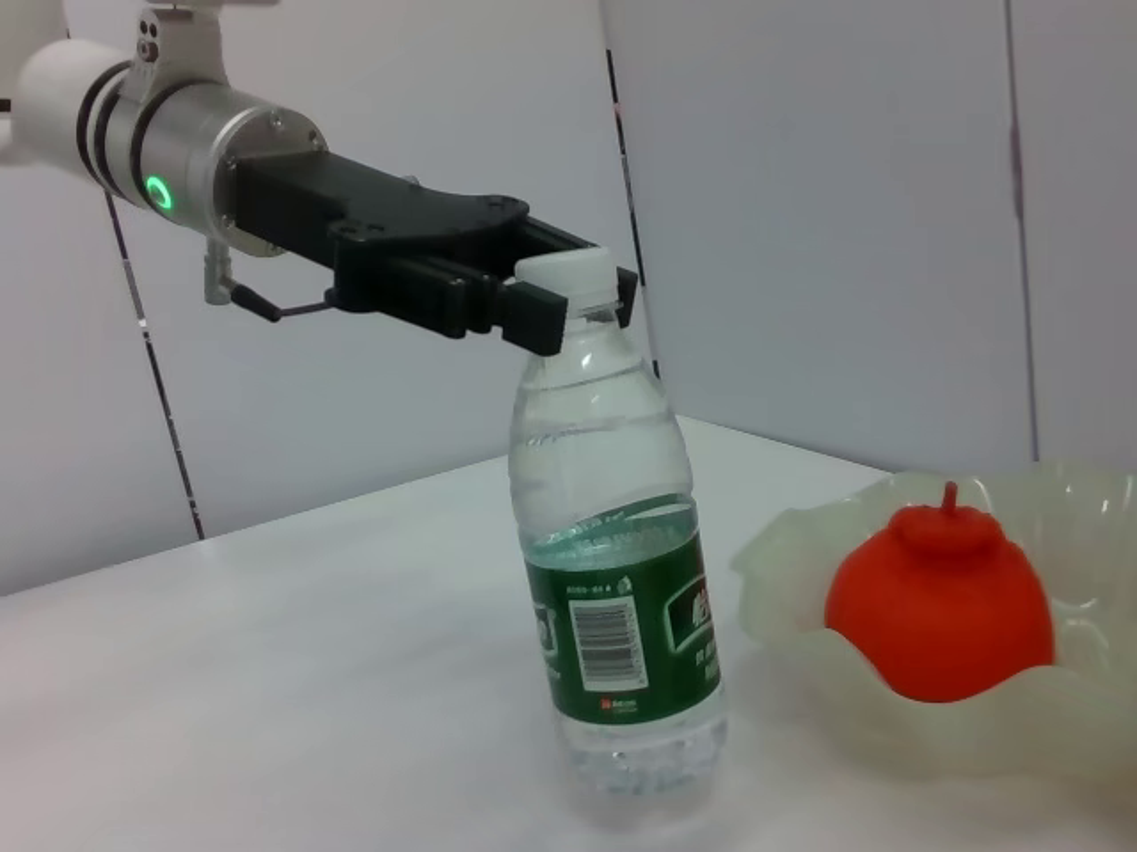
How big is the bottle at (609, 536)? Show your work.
Physical size ~ 19.6 cm
Edges: (568, 252), (646, 793)
Size in pixels = sqrt((646 - 568)**2 + (793 - 252)**2) = 547 px
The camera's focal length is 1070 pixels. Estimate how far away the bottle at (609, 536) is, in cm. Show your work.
Distance from the camera = focal length * physical size / size in pixels = 1070 * 19.6 / 547 = 38.3 cm
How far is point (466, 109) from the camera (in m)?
0.873
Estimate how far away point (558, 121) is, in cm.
90.7
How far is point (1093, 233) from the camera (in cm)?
54.3
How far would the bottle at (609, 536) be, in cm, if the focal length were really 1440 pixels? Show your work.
Distance from the camera = focal length * physical size / size in pixels = 1440 * 19.6 / 547 = 51.6 cm
